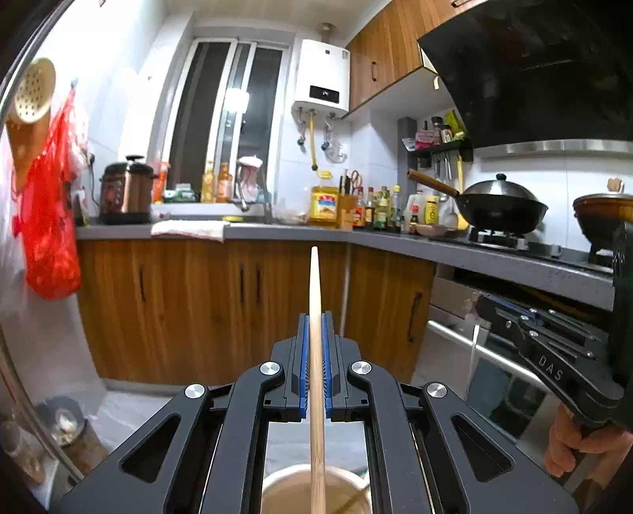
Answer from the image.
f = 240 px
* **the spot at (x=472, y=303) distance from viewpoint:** 17.5 cm
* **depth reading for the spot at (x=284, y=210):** 133.5 cm
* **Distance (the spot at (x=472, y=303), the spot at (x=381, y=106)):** 139.7 cm
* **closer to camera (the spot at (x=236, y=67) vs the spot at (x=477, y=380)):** the spot at (x=477, y=380)
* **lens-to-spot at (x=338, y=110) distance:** 131.9 cm
